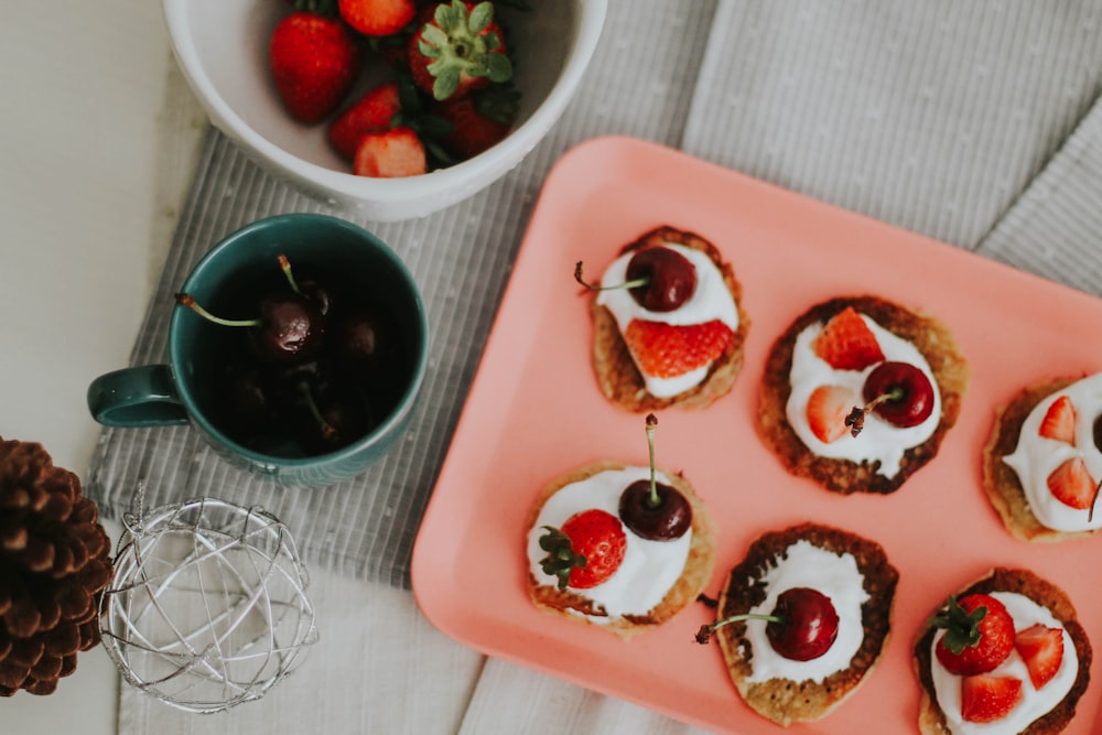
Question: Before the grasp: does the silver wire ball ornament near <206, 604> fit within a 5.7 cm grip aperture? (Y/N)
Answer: N

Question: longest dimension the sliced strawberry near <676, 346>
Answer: 3.7 cm

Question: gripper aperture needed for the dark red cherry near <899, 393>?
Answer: 2.5 cm

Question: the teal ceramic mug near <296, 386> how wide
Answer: 8.2 cm

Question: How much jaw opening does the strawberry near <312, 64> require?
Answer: 2.8 cm

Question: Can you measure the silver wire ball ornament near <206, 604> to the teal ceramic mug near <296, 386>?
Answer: 9.7 cm

